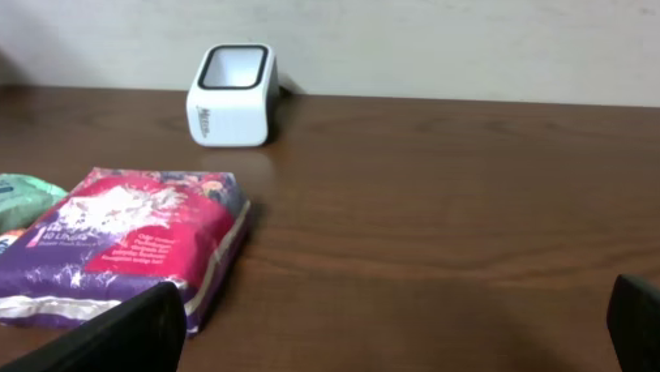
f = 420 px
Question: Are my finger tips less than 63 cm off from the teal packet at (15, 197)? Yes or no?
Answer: Yes

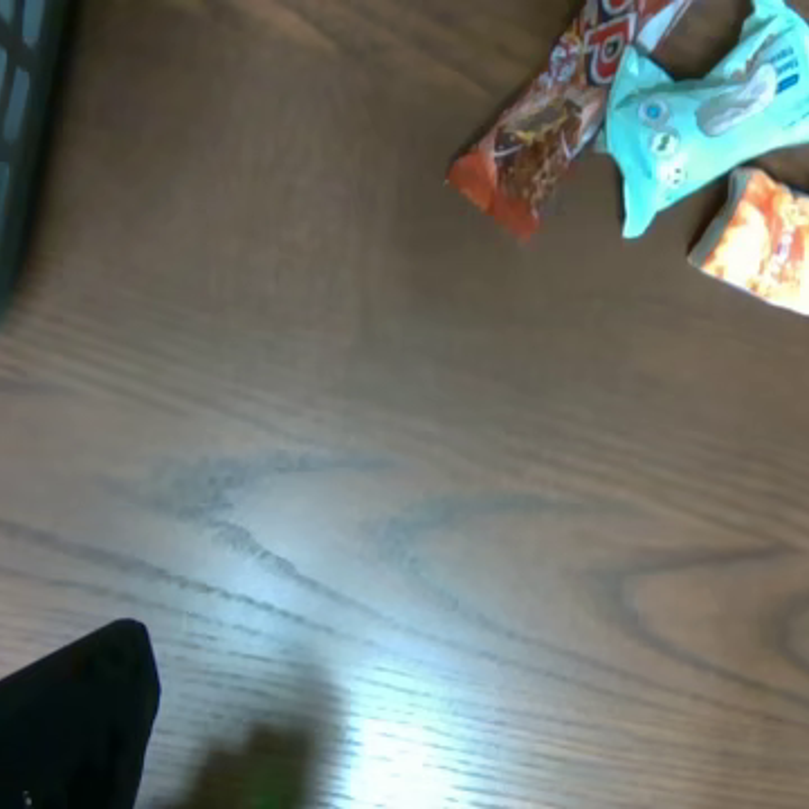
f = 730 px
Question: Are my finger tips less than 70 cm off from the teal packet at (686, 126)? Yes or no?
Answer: Yes

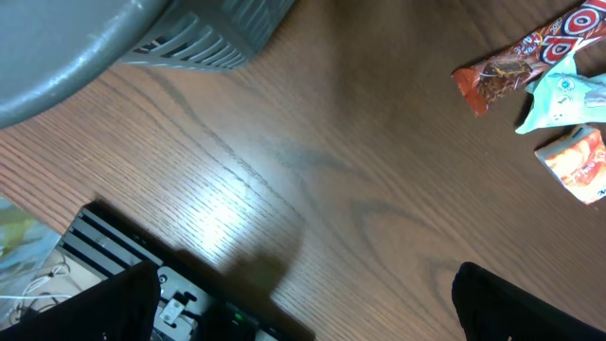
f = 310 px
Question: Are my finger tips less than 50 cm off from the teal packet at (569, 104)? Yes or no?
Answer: Yes

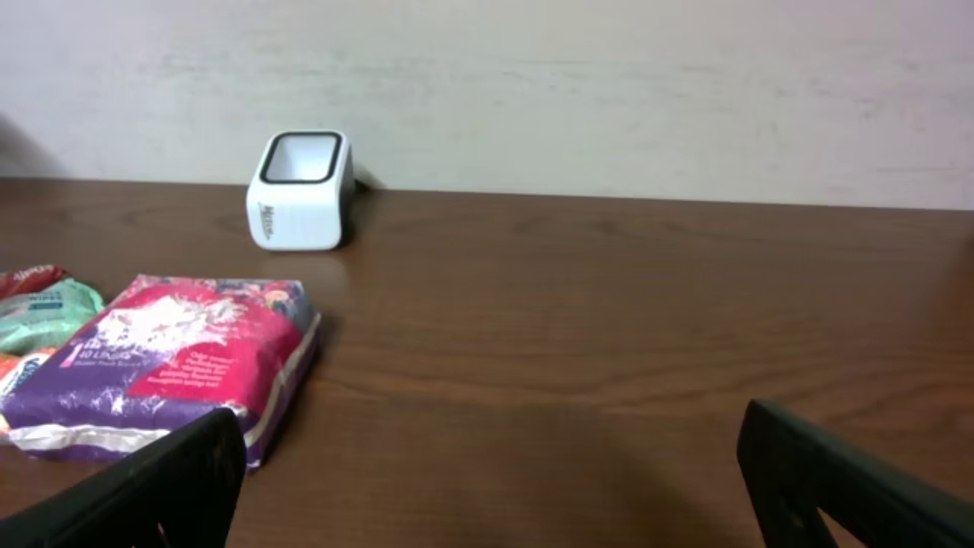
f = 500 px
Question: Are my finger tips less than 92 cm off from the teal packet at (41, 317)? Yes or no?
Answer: Yes

